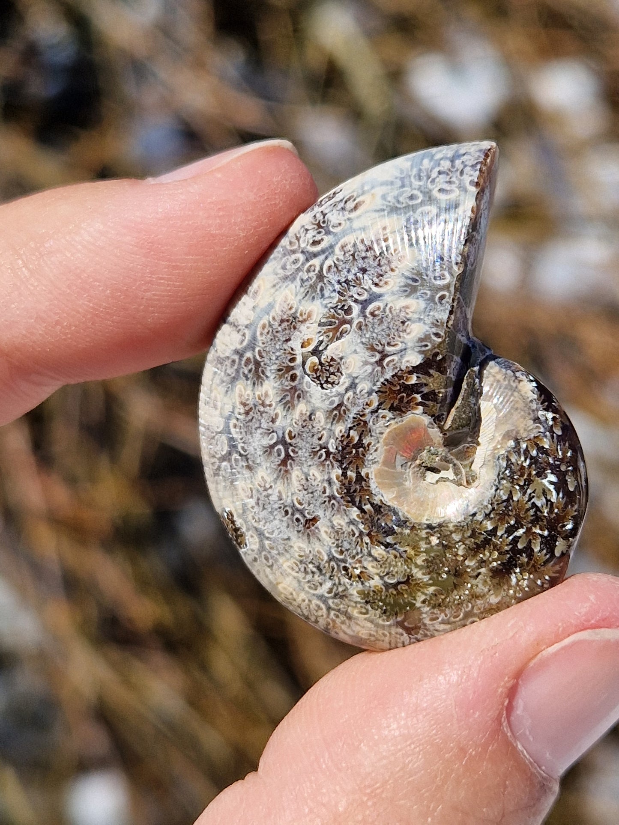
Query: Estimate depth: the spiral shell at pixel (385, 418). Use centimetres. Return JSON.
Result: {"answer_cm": 8.3}
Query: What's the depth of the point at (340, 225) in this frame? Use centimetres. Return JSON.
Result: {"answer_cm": 8.6}
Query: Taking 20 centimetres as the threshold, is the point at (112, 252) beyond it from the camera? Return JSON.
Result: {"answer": false}
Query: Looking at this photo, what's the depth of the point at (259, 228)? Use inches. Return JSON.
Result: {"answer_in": 3.8}
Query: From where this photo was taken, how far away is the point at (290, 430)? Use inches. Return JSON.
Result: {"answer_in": 3.3}
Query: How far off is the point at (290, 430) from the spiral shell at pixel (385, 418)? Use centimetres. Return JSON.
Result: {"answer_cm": 0.8}
